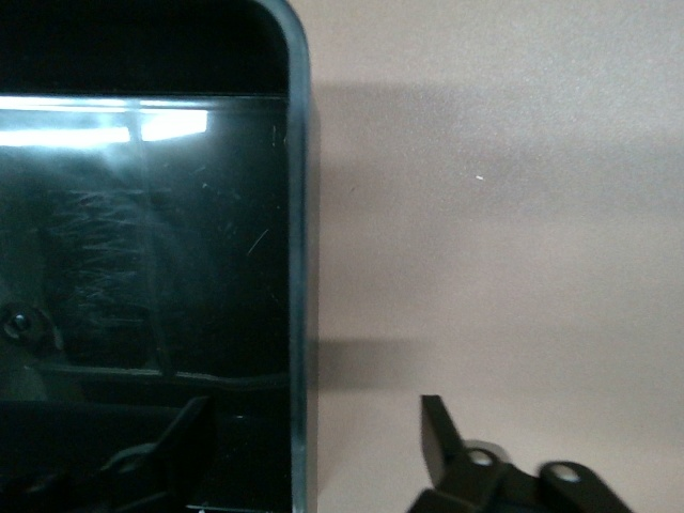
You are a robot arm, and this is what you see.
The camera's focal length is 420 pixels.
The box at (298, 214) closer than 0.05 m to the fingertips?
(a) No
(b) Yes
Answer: a
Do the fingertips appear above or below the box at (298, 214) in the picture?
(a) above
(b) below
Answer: b
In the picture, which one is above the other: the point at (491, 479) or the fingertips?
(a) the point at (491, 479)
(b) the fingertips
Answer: b
